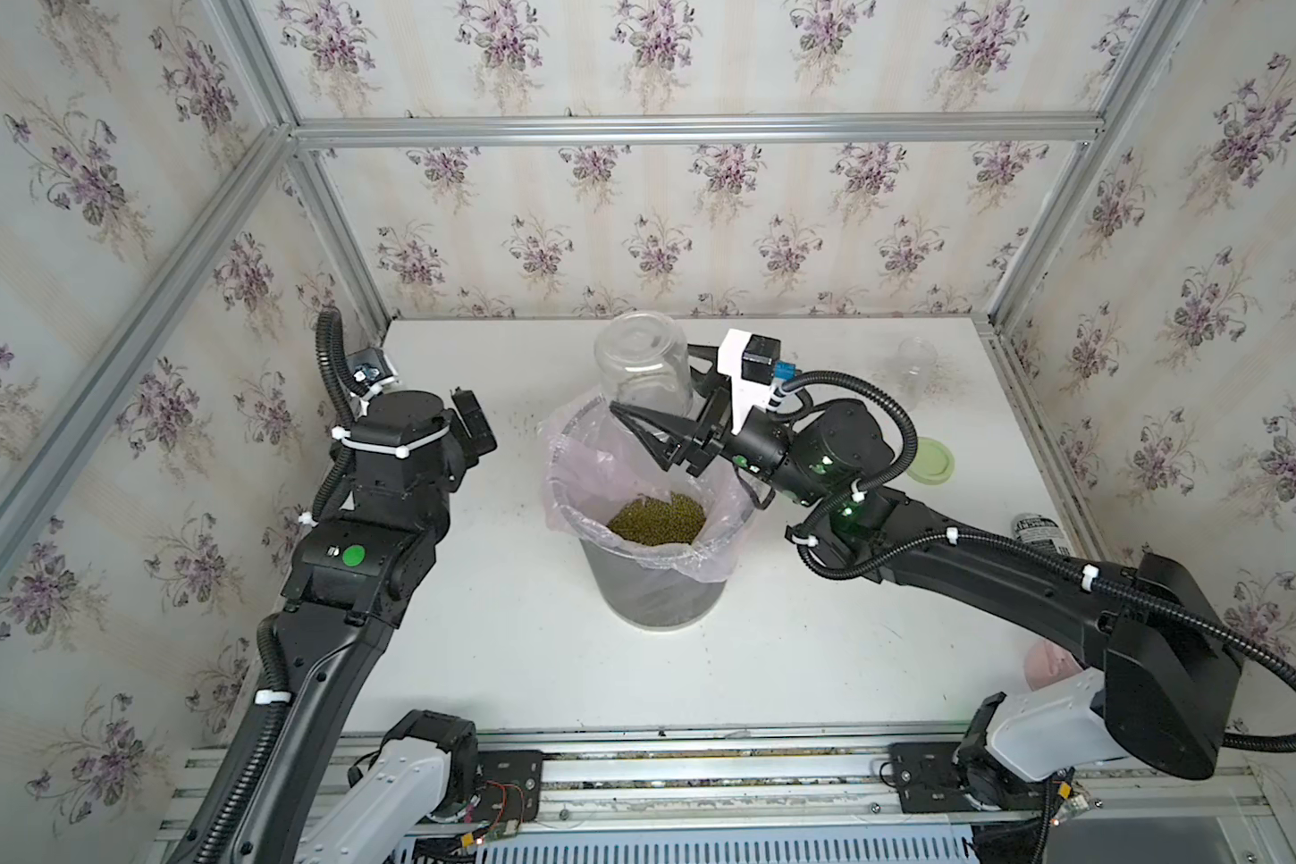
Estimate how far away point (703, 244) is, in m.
1.16
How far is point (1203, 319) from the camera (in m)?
0.84
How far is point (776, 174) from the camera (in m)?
1.07
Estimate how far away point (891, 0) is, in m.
0.87
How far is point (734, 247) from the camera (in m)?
1.16
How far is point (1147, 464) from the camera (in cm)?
93.3
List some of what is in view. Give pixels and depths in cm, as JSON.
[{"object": "green mung beans pile", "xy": [673, 518], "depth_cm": 92.5}]
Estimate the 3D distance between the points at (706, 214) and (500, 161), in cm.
34.7
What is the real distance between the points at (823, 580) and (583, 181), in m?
0.76
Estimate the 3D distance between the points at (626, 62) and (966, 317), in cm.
79.5
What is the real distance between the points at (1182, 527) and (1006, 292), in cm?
51.4
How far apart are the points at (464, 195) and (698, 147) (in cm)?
39.2
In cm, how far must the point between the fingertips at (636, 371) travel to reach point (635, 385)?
4.3
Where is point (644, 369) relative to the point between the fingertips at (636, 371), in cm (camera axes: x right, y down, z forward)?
1.0, -0.1, -6.0
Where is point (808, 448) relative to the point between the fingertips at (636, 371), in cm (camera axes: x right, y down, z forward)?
14.7, 6.6, -6.6
